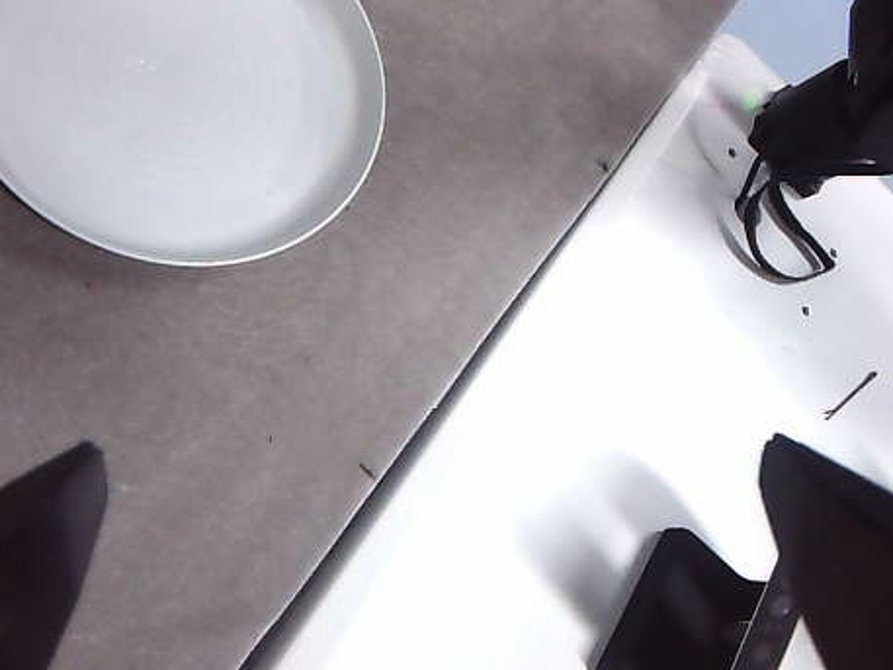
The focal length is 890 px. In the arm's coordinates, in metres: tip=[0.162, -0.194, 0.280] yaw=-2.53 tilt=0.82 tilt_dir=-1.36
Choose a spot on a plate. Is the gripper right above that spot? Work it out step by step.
Plate: pixel (163, 61)
Where the gripper would land: (179, 558)
Error right in the image: about -0.031 m
Error up in the image: about 0.209 m
Image right, in the arm's axes = (cos(yaw), sin(yaw)) = (cos(-2.53), sin(-2.53)) = (-0.819, -0.574)
Image up, in the arm's axes = (-sin(yaw), cos(yaw)) = (0.574, -0.819)
Move = error right * image right + error up * image up = -0.031 * (-0.819, -0.574) + 0.209 * (0.574, -0.819) = (0.145, -0.153) m
New position = tip + move = (0.162, -0.194) + (0.145, -0.153) = (0.307, -0.347) m
Length of the move = sqrt(0.145^2 + (-0.153)^2) = 0.211 m
Lined up (within 0.02 m)? 0.211 >= 0.02, so no
